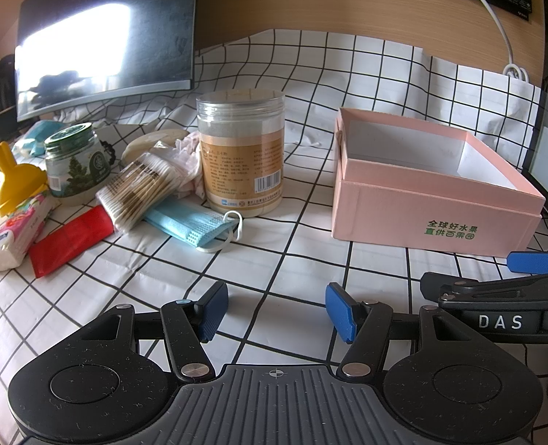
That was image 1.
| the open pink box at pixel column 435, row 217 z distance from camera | 180 mm |
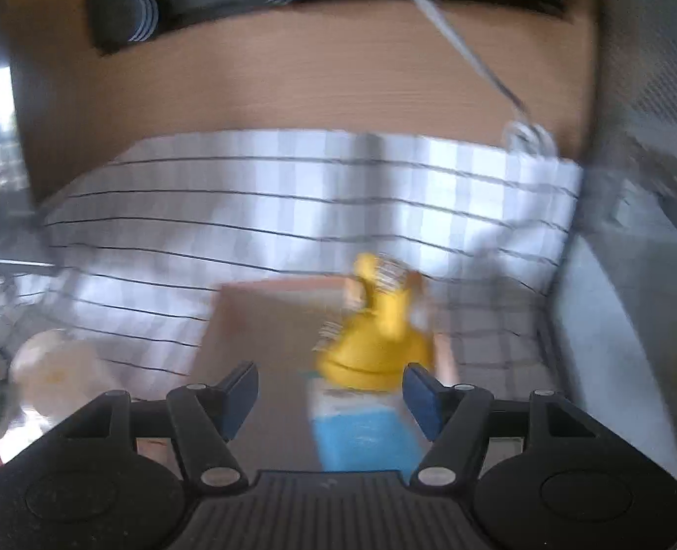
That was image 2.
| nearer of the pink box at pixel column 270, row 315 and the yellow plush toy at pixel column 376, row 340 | The yellow plush toy |
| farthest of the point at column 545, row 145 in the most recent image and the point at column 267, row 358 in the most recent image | The point at column 267, row 358 in the most recent image |
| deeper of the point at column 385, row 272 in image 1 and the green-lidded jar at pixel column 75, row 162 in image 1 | The green-lidded jar at pixel column 75, row 162 in image 1 |
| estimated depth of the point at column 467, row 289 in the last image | 381 mm |
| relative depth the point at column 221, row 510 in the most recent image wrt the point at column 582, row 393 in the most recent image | -192 mm |
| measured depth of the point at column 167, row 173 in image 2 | 392 mm |
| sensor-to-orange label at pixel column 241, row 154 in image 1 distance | 205 mm |
